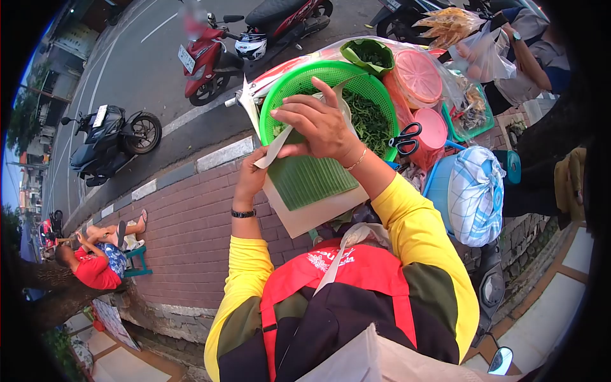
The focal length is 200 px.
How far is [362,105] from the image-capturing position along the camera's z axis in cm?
53.6

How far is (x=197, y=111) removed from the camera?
1.688 metres

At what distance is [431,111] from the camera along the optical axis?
17.98 inches

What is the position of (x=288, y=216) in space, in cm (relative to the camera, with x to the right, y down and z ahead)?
(-3.2, 6.7, 48.1)

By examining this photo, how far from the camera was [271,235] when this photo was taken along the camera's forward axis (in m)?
1.468

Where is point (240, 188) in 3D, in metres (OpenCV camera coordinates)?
(-0.131, -0.002, 0.403)

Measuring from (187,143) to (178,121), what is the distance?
0.302 m

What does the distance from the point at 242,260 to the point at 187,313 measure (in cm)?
198.9

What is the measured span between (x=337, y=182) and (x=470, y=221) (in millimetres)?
362

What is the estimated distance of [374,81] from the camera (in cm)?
47.0

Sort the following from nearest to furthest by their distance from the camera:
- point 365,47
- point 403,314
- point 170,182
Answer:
point 403,314 < point 365,47 < point 170,182

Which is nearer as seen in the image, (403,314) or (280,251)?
(403,314)

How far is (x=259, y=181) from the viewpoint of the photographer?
0.409 meters

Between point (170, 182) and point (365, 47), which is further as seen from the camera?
point (170, 182)

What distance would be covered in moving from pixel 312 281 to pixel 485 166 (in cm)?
50.2

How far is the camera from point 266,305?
25.0 centimetres

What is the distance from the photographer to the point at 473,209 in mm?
332

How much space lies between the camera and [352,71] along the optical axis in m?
0.484

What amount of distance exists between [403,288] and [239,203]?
35.3cm

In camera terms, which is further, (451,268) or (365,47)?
(365,47)

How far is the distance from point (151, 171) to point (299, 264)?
2494 millimetres

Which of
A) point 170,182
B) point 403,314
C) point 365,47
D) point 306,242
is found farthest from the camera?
point 170,182

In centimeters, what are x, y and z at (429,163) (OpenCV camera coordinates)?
(37.7, -7.5, 48.5)
